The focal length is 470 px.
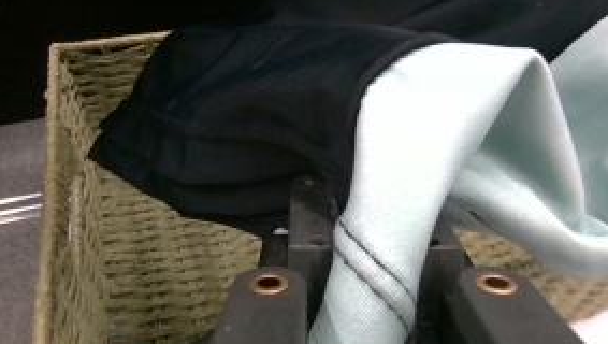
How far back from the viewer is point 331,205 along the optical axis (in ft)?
0.314

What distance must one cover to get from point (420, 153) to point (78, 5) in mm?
1076

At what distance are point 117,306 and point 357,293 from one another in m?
0.275

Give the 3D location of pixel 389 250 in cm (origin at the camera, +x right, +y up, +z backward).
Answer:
(1.4, -1.3, -7.6)

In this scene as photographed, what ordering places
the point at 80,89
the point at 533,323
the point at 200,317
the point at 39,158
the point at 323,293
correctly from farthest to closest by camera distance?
1. the point at 39,158
2. the point at 80,89
3. the point at 200,317
4. the point at 323,293
5. the point at 533,323

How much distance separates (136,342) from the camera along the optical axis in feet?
0.953

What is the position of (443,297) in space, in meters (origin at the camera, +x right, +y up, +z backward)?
(0.023, -0.021, -0.077)

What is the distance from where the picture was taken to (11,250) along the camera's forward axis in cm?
108.4

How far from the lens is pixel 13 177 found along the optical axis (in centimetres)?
124.2

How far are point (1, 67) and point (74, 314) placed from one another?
42.48 inches

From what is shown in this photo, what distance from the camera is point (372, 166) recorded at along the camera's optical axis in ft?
0.261

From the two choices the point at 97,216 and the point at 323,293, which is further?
the point at 97,216

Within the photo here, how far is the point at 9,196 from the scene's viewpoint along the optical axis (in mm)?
1194

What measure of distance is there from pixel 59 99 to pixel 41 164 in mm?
1146

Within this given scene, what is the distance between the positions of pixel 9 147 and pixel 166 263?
1.230 meters

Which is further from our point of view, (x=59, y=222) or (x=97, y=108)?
(x=97, y=108)

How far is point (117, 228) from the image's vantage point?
352 millimetres

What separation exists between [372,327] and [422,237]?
1.7cm

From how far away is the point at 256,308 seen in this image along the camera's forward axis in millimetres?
65

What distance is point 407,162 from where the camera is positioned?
79mm

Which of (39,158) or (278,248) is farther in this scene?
(39,158)

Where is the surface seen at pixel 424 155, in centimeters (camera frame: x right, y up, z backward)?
(2.0, 0.3, -7.9)

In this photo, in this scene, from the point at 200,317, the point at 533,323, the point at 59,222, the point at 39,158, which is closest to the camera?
the point at 533,323
